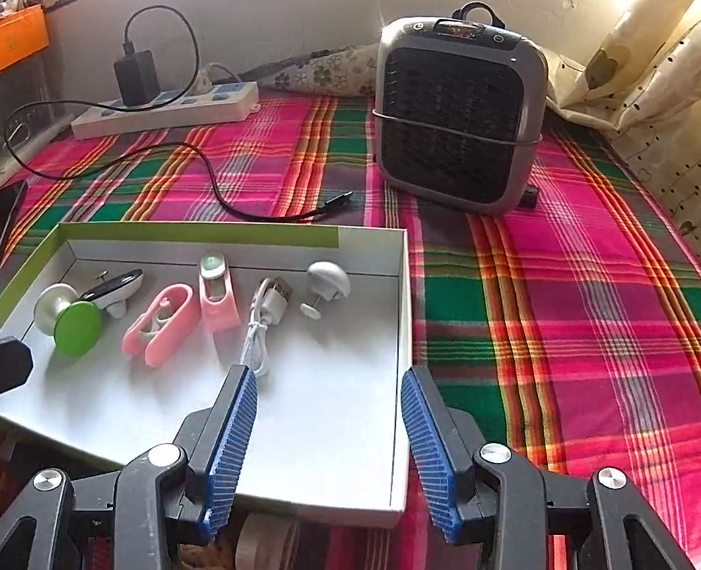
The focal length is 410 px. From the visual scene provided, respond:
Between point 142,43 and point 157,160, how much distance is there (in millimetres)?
278

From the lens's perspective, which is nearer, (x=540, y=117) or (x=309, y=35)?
(x=540, y=117)

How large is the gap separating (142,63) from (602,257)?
0.528 meters

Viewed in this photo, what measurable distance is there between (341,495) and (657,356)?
202 millimetres

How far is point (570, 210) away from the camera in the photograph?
0.303 m

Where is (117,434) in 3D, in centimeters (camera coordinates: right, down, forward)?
(-11.4, 7.5, 16.7)

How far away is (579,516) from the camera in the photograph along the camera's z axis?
0.065m

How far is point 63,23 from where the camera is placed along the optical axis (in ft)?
1.398

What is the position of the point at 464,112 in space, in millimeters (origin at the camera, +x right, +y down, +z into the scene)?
(75, -110, 239)

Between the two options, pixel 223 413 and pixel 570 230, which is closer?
pixel 223 413

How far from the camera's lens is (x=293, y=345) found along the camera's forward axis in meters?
0.208

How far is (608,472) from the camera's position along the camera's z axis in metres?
0.068

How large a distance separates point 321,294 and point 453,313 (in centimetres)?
7.5

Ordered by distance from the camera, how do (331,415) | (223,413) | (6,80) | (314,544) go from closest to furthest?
(223,413), (314,544), (331,415), (6,80)

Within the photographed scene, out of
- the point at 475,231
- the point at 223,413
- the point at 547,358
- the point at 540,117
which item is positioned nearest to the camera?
the point at 223,413

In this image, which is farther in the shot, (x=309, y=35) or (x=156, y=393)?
(x=309, y=35)

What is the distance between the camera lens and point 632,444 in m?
0.161

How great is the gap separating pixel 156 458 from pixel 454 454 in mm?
63

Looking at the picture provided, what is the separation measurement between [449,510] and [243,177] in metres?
0.315

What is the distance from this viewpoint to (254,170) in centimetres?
34.0

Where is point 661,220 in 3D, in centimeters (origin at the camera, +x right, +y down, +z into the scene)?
(29.8, -5.8, 30.0)

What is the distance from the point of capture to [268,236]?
0.228 metres

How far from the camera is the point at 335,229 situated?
0.728 ft
